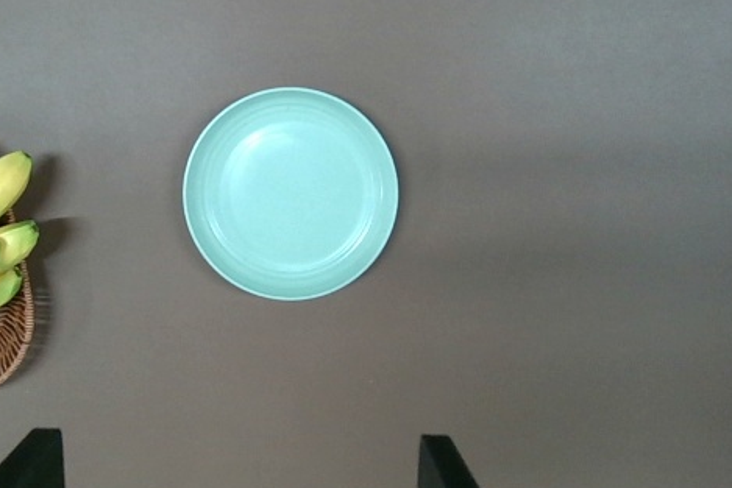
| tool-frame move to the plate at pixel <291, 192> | right: 0.020 metres, up: 0.071 metres, forward: 0.422 metres |
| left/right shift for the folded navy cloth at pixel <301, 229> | not in view |
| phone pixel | not visible |
